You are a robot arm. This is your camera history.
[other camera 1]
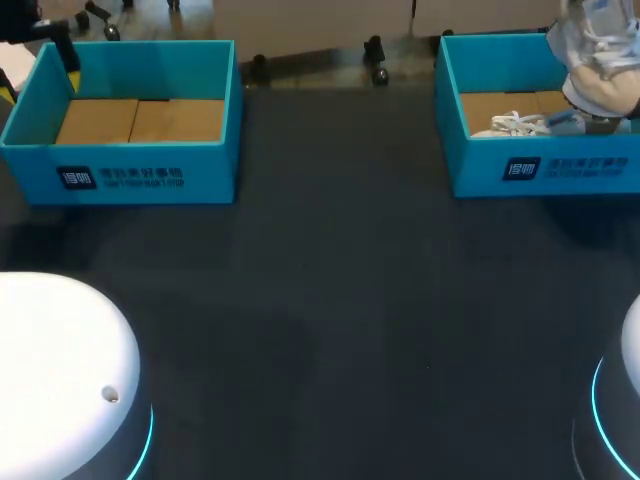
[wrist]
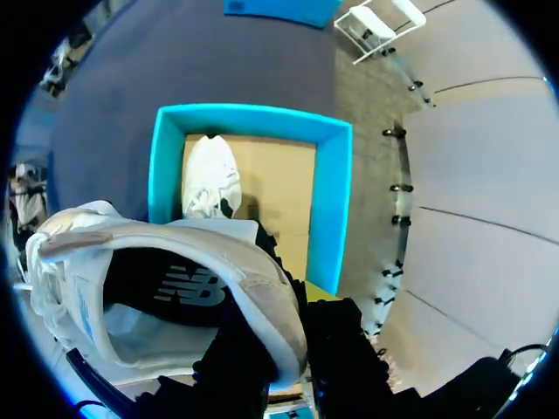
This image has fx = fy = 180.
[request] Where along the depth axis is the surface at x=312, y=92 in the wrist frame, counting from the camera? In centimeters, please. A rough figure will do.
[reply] ~37 centimetres
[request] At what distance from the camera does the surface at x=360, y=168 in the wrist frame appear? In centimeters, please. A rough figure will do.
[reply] ~131 centimetres
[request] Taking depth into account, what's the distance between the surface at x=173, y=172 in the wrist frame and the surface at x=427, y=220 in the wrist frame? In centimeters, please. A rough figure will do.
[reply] ~165 centimetres
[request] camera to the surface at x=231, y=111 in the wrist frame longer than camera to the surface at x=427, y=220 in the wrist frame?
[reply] no
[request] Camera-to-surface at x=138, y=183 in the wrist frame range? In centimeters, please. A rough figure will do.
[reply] ~30 centimetres
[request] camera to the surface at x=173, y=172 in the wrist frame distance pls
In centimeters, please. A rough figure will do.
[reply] ~27 centimetres
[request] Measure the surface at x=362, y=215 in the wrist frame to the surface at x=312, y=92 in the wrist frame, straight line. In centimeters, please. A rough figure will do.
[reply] ~118 centimetres
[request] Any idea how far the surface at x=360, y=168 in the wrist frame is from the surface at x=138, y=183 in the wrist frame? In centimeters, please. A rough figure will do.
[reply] ~136 centimetres
